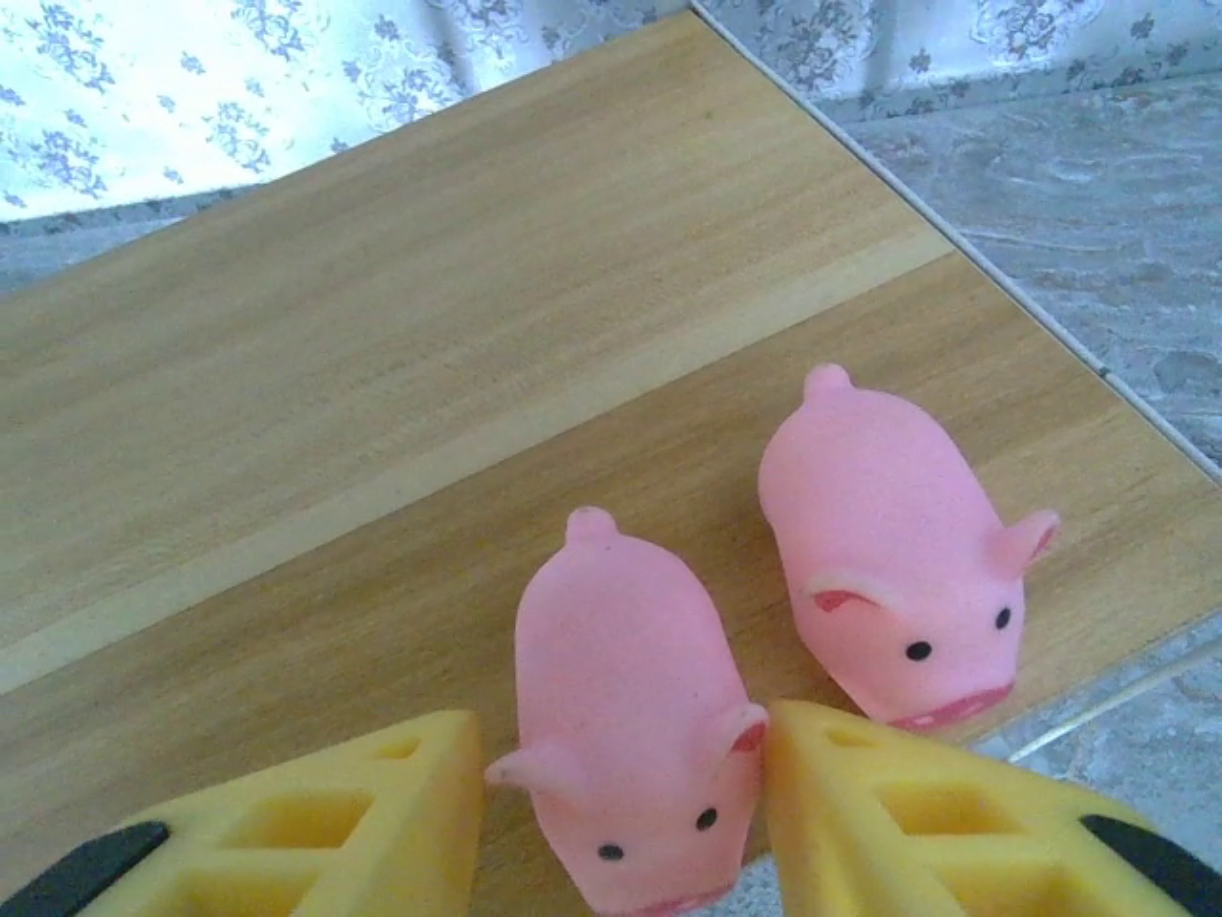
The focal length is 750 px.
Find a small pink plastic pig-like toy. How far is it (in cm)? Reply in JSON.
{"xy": [634, 759], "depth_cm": 8.3}
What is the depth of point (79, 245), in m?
0.480
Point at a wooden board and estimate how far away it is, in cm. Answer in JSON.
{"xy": [312, 419], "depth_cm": 15.4}
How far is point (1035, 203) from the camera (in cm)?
36.8
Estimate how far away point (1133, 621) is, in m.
0.107
